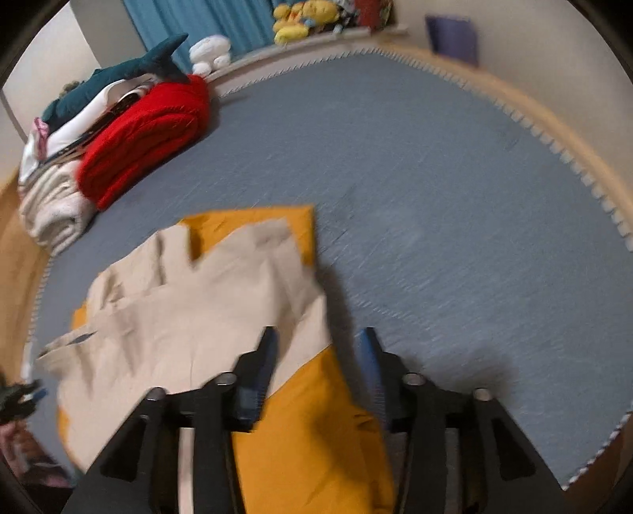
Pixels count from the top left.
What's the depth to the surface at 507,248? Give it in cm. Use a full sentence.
The z-distance from the camera to the surface at 507,248 is 24.6cm.

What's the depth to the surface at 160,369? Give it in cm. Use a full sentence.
The z-distance from the camera to the surface at 160,369 is 21.4cm.

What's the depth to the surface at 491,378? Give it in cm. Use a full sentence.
The z-distance from the camera to the surface at 491,378 is 18.5cm.

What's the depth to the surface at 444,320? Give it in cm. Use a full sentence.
The z-distance from the camera to the surface at 444,320 is 23.2cm.

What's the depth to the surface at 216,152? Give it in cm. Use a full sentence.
The z-distance from the camera to the surface at 216,152 is 56.7cm.

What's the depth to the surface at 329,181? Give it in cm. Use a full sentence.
The z-distance from the camera to the surface at 329,181 is 38.1cm.

